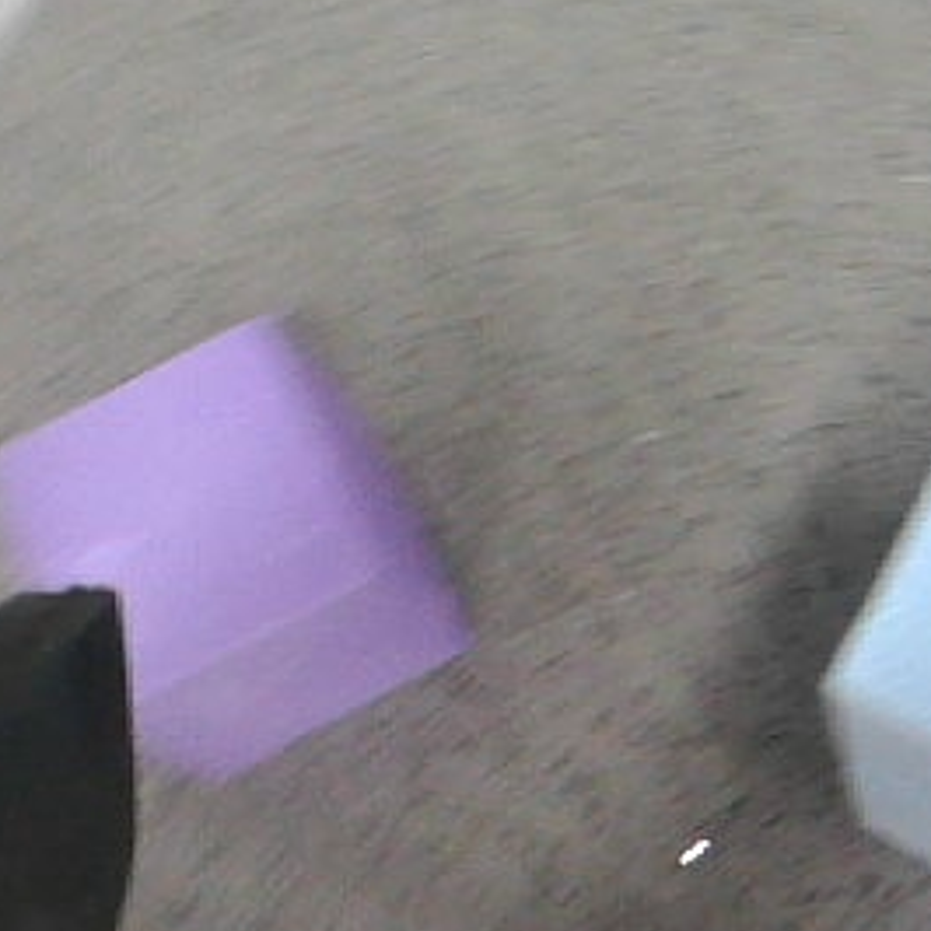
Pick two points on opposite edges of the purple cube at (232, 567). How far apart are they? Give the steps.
Real span ≈ 7.7 cm
Opposite edges: (133, 383), (317, 725)
Span in pixels = √((317 - 133)² + (725 - 383)²) = 388 px
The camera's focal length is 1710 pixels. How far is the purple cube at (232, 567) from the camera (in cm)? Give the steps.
Depth = focal length · real span / span in pixels = 1710 · 7.7 / 388 = 33.9 cm
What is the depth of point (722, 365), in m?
0.369
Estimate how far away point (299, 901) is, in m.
0.335
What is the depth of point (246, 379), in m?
0.318
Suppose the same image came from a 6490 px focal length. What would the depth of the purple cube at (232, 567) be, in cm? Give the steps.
Depth = focal length · real span / span in pixels = 6490 · 7.7 / 388 = 128.8 cm
